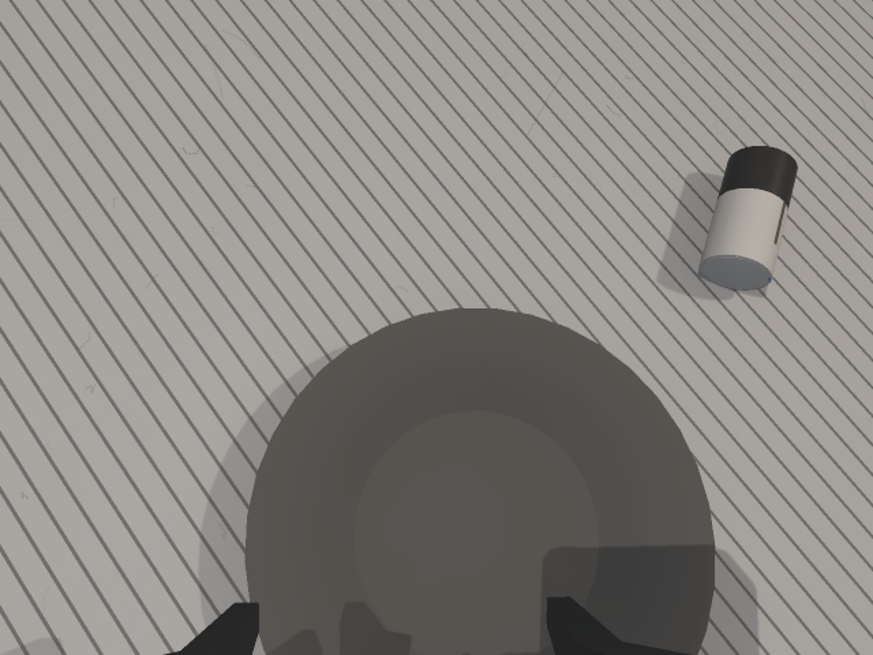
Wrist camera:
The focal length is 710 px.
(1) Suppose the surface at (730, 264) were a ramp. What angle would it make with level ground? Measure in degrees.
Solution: 90
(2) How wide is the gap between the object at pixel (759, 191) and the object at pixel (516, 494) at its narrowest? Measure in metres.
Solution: 0.06
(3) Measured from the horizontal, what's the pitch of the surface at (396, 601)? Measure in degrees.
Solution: 0
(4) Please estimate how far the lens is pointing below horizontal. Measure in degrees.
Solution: 71
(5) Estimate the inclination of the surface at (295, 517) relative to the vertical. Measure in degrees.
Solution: 60
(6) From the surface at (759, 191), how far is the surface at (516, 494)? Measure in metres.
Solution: 0.14
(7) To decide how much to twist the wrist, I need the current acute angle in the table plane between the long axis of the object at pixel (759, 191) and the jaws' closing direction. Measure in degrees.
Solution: 68
